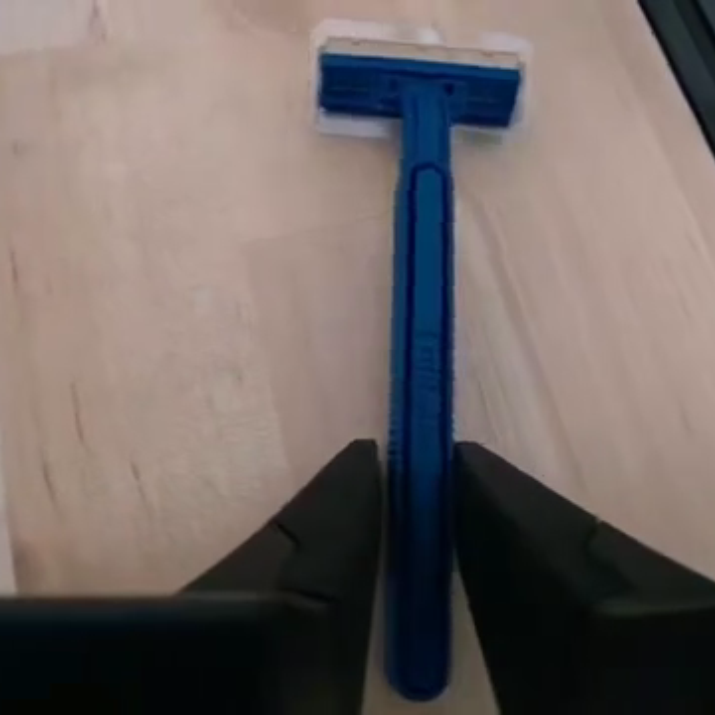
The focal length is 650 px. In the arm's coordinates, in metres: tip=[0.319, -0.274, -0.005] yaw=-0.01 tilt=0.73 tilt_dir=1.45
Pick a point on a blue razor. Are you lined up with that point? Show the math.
Blue razor: pixel (420, 338)
Where the gripper would land if lowered vertically: (416, 475)
Gap right in the picture ≈ -0.001 m
Gap up in the picture ≈ 0.020 m
Picture right, in the arm's axes = (cos(yaw), sin(yaw)) = (cos(-0.01), sin(-0.01)) = (1.000, -0.010)
Picture up, in the arm's axes = (-sin(yaw), cos(yaw)) = (0.010, 1.000)
Move = gap right × picture right + gap up × picture up = -0.001 × (1.000, -0.010) + 0.020 × (0.010, 1.000) = (-0.001, 0.020) m
Target = tip + move = (0.319, -0.274) + (-0.001, 0.020) = (0.318, -0.254) m
Length of the move = √((-0.001)² + 0.020²) = 0.02002 m
Lined up (within 0.02 m)? 0.02002 ≥ 0.02, so no
